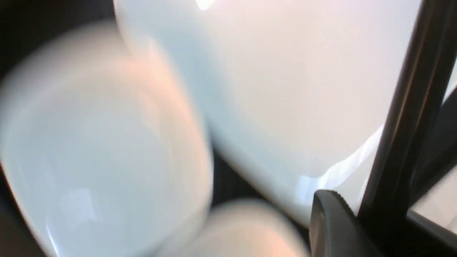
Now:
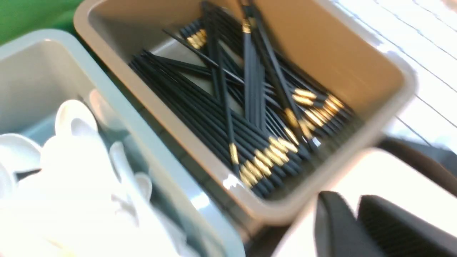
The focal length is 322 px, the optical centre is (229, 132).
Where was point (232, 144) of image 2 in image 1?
out of view
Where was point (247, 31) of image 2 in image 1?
out of view
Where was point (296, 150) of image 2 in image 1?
out of view
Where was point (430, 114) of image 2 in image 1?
out of view
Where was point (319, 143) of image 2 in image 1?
out of view
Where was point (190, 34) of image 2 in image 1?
out of view
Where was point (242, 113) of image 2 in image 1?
out of view
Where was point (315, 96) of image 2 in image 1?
out of view
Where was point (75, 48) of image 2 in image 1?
out of view
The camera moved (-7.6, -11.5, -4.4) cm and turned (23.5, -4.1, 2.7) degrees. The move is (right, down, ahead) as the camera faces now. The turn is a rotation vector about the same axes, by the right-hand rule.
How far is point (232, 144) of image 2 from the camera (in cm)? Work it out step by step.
Match in image 1: out of view, so can't triangulate
Depth ≈ 34.7 cm
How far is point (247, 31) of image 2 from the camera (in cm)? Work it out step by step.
Match in image 1: out of view, so can't triangulate
Depth ≈ 39.6 cm
